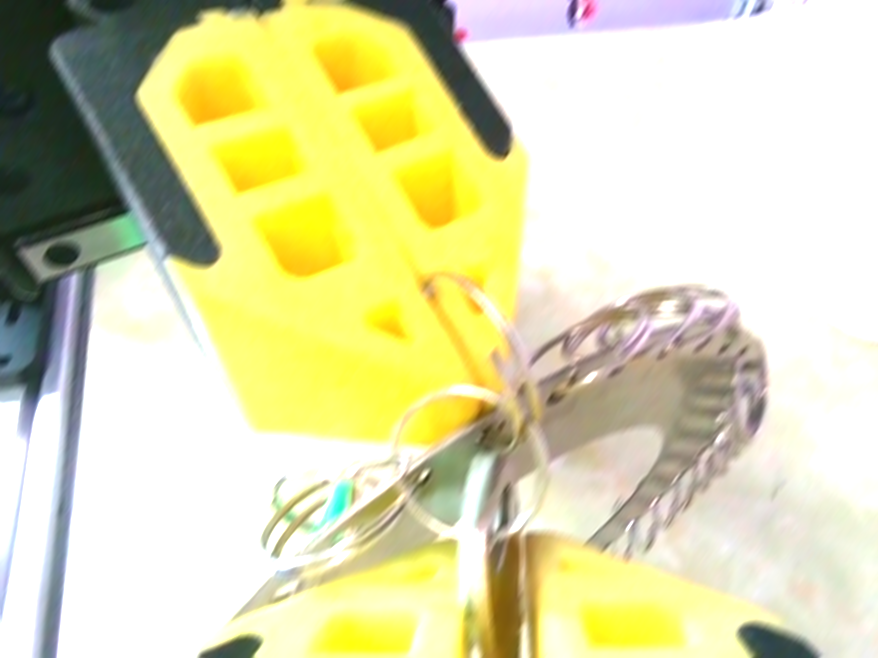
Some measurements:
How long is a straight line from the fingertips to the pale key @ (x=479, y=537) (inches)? 0.8 inches
